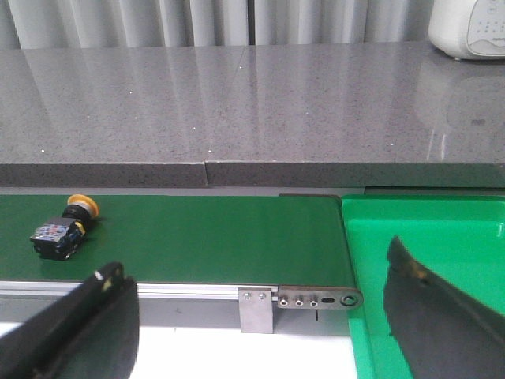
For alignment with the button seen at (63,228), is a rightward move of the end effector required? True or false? false
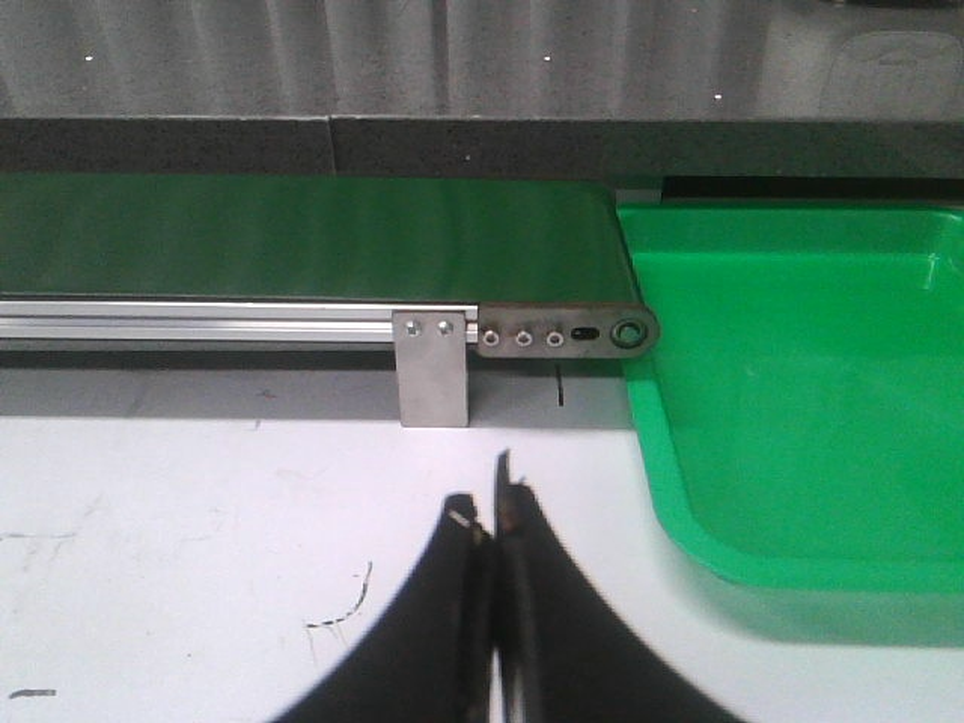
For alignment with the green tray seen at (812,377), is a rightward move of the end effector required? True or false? true
